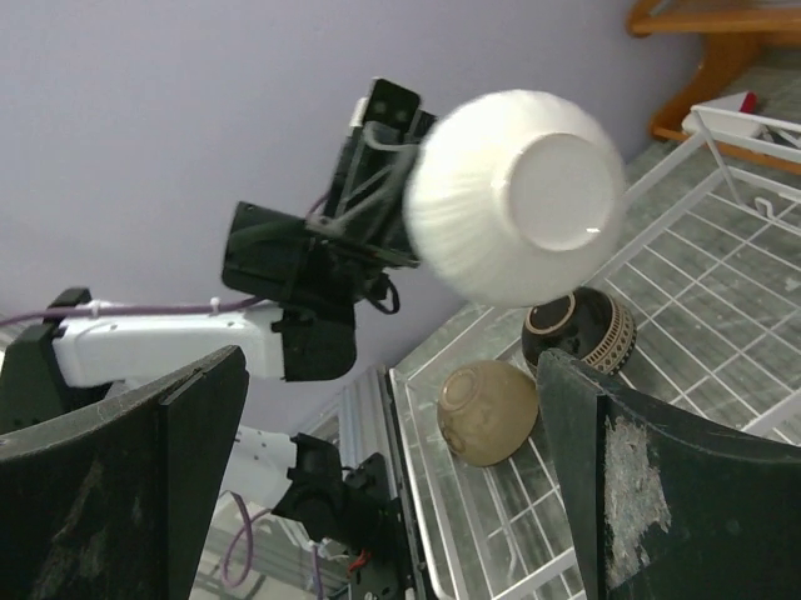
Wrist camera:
### Determine the distance from the dish rack at <707, 275> to the white bowl at <516, 211>. I need it in centimeters. Just the number.
37.6

### Quick one: the dish rack or the white bowl, which is farther out from the camera?
dish rack

### Ignore everything else; how wide is the white bowl? I need it in centimeters. Just the number.
10.6

